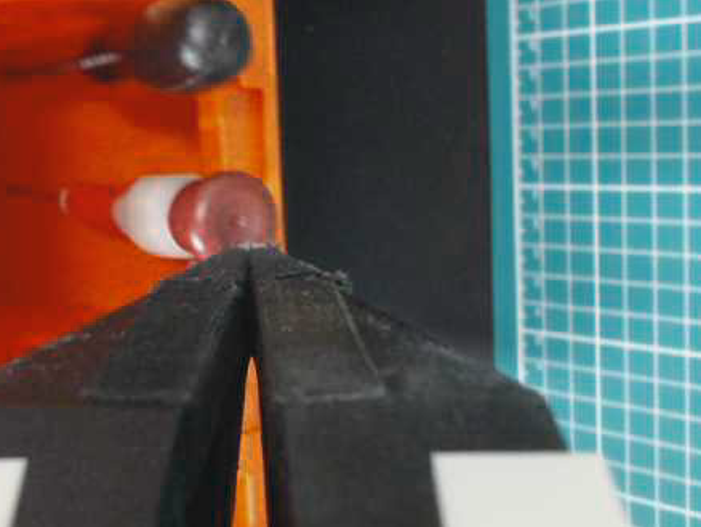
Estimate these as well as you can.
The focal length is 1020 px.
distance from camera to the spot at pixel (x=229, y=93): 22.4 cm.
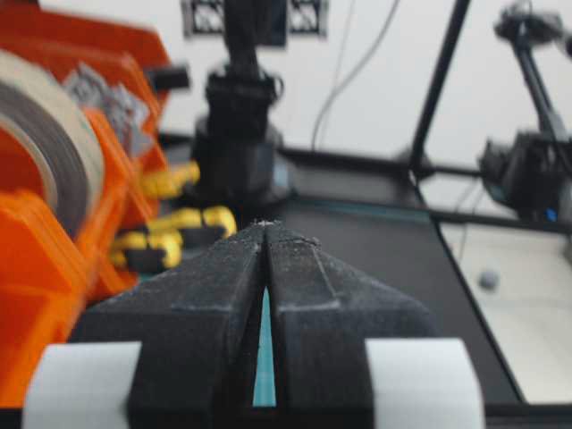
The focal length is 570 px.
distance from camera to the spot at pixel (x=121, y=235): 41.3 cm.
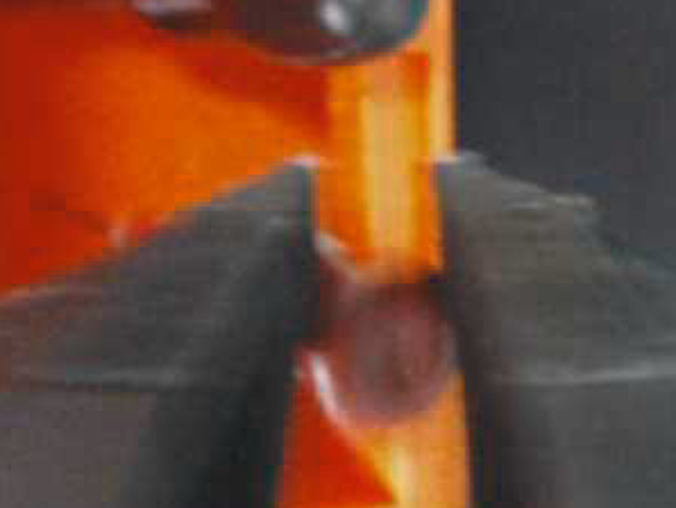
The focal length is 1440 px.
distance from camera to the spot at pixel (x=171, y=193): 29.5 cm.
